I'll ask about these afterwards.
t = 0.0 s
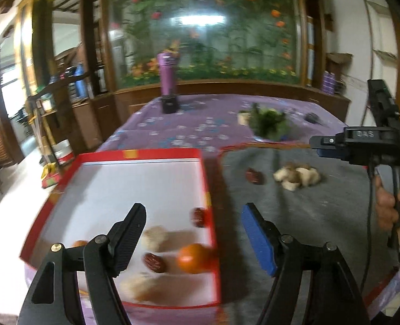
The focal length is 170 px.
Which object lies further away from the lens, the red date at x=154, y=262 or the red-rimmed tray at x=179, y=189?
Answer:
Comparing the red date at x=154, y=262 with the red-rimmed tray at x=179, y=189, the object at greater depth is the red-rimmed tray.
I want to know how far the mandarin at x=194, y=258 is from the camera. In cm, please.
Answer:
The mandarin at x=194, y=258 has a depth from the camera of 14.2 centimetres.
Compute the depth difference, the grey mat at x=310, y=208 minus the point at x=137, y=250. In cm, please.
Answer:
The grey mat at x=310, y=208 sits deeper in the scene than the point at x=137, y=250, by 4.1 centimetres.
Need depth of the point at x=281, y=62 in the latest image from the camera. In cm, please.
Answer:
Measured from the camera, the point at x=281, y=62 in the latest image is 124.1 centimetres away.
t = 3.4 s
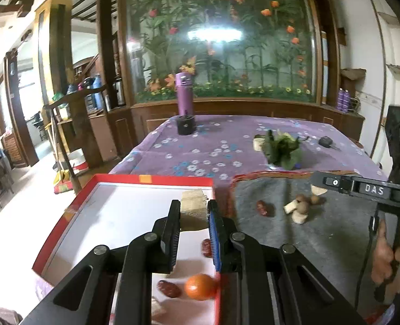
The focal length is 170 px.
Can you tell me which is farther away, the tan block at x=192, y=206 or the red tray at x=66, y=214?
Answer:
Out of the tan block at x=192, y=206 and the red tray at x=66, y=214, the one further from the camera is the red tray.
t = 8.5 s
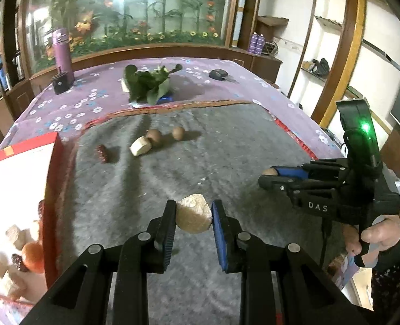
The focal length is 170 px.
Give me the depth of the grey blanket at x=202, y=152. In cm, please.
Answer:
The grey blanket at x=202, y=152 has a depth from the camera of 24.5 centimetres.
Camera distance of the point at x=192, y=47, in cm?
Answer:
From the look of it, the point at x=192, y=47 is 118.0 centimetres from the camera.
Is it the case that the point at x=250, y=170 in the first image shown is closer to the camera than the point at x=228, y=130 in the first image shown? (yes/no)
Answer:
yes
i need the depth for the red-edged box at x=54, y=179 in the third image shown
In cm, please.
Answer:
Relative to the camera, the red-edged box at x=54, y=179 in the third image shown sits at a depth of 16.3 centimetres.
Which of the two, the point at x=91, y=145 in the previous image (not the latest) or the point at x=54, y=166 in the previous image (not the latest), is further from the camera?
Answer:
Between the point at x=91, y=145 in the previous image (not the latest) and the point at x=54, y=166 in the previous image (not the latest), the object deeper in the scene is the point at x=54, y=166 in the previous image (not the latest).
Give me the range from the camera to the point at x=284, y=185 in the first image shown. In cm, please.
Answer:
The estimated depth of the point at x=284, y=185 in the first image shown from the camera is 25.6 centimetres.
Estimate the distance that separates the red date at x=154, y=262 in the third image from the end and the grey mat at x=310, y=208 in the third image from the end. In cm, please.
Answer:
The distance from the red date at x=154, y=262 in the third image from the end to the grey mat at x=310, y=208 in the third image from the end is 23.2 centimetres.
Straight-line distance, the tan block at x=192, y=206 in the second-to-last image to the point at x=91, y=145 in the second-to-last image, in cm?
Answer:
The segment joining the tan block at x=192, y=206 in the second-to-last image and the point at x=91, y=145 in the second-to-last image has a length of 108.0 centimetres.
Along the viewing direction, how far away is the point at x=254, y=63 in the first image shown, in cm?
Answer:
The point at x=254, y=63 in the first image shown is at a depth of 127.2 centimetres.
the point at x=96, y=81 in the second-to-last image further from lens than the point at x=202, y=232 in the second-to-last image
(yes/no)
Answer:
yes
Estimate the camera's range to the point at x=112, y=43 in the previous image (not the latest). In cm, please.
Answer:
Relative to the camera, the point at x=112, y=43 in the previous image (not the latest) sits at a depth of 121.8 centimetres.
